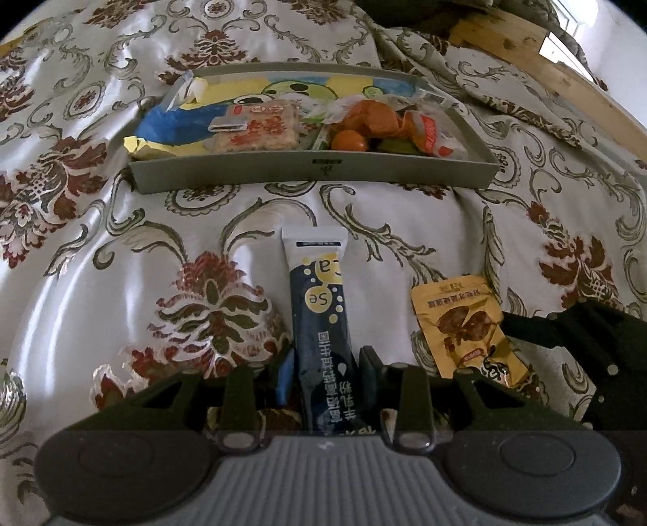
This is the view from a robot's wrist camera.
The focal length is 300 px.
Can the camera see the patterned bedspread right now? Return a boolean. true
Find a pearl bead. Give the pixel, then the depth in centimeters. I can't spot any pearl bead.
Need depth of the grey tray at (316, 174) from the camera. Estimated at 23.6 cm.
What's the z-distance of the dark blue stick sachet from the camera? Depth: 15.2 cm.
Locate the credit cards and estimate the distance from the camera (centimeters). I'd need a view that shows the credit cards, and this one doesn't.
